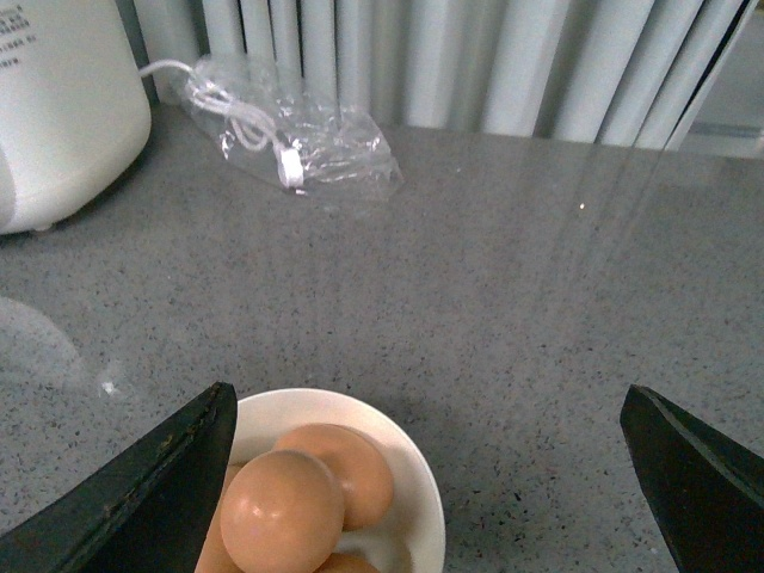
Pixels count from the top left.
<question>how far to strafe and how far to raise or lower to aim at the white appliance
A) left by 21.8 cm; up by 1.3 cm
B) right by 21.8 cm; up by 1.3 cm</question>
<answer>A) left by 21.8 cm; up by 1.3 cm</answer>
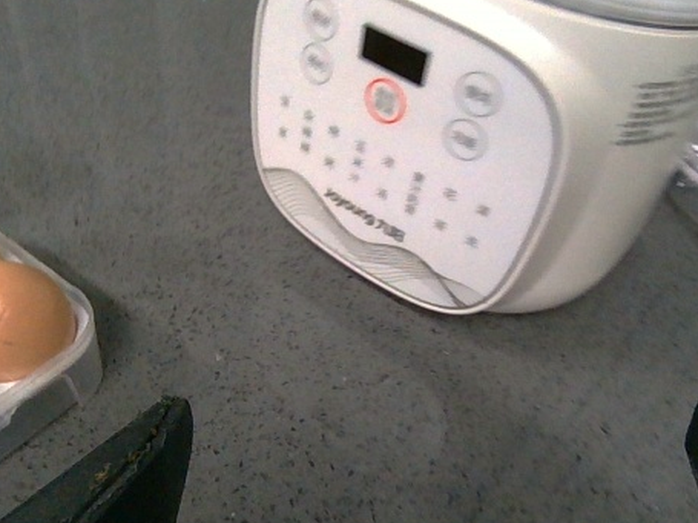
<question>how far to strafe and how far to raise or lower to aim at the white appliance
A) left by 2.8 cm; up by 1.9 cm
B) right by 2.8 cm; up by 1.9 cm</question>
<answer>B) right by 2.8 cm; up by 1.9 cm</answer>
